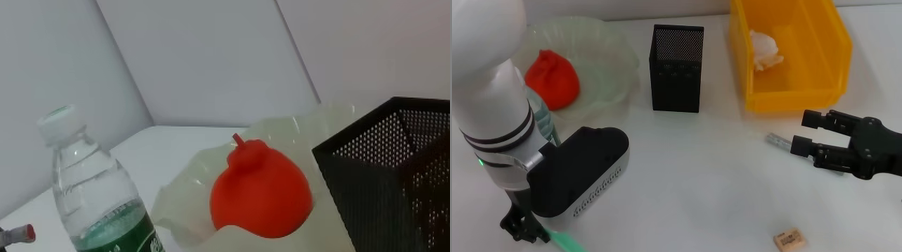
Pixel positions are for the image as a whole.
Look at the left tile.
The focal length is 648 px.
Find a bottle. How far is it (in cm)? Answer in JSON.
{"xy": [107, 219], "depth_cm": 46.8}
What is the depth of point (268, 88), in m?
0.754
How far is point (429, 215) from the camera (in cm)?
33.4
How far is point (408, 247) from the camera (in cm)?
34.7
